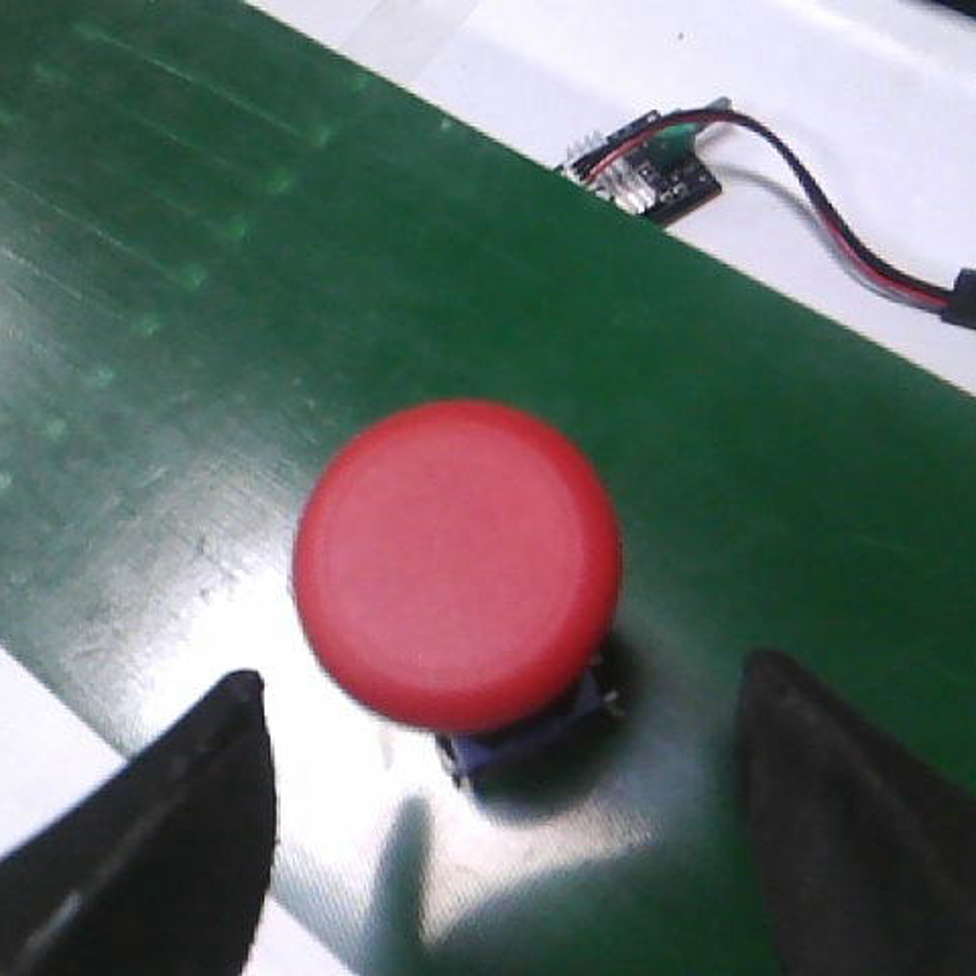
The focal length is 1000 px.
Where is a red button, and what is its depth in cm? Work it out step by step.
Position in the image: (458, 543)
Edges: (456, 401), (456, 730)
Span in pixels = 730 − 401 = 329 px
Actual span ≈ 4.0 cm
Distance from the camera = focal length × actual span / span in pixels = 1000 × 4.0 / 329 = 12.2 cm
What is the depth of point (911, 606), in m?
0.178
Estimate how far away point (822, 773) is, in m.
0.090
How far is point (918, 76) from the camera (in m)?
0.310
